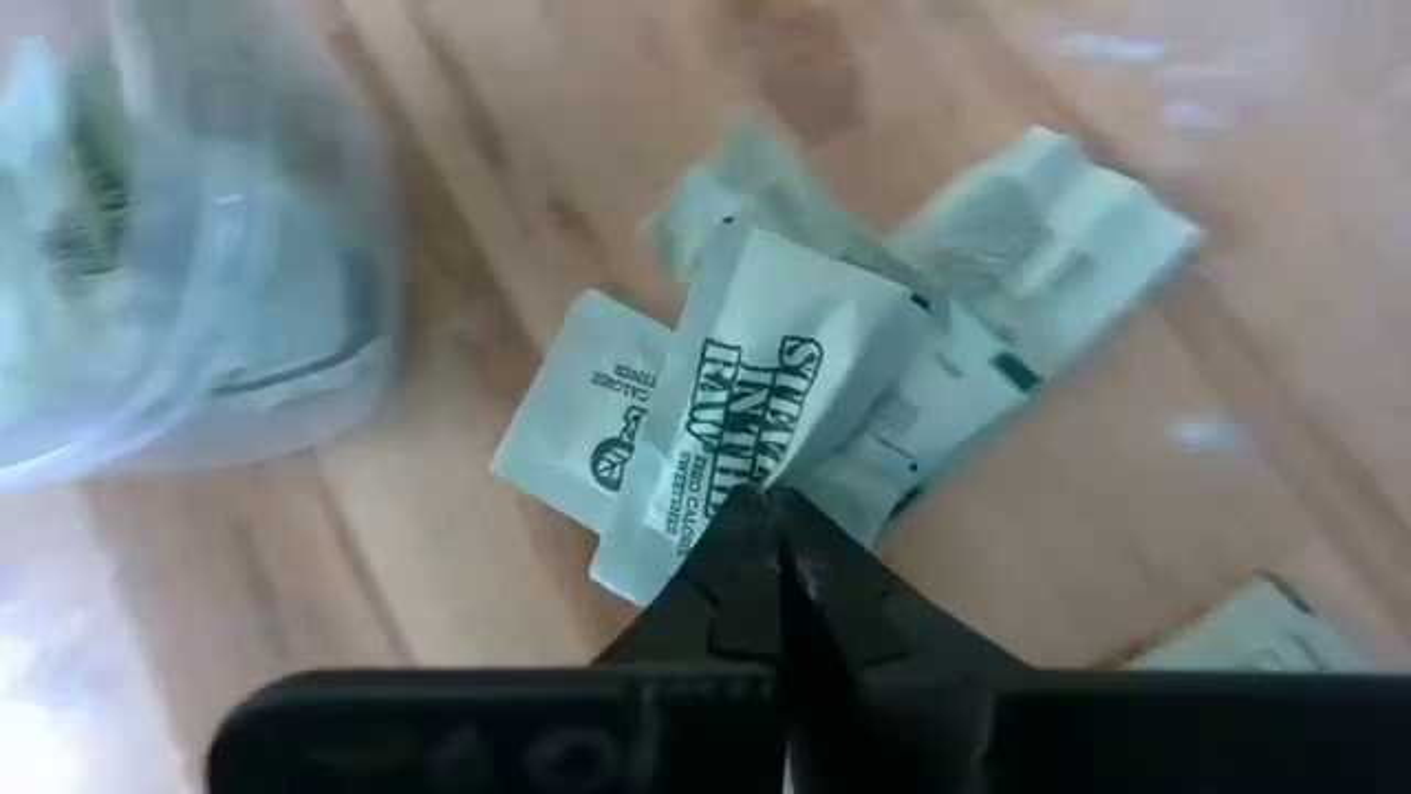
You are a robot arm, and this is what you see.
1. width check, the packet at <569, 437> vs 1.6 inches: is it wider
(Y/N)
N.
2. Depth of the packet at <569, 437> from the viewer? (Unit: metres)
Depth: 0.117 metres.
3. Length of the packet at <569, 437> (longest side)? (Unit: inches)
Roughly 1.4 inches at its longest.
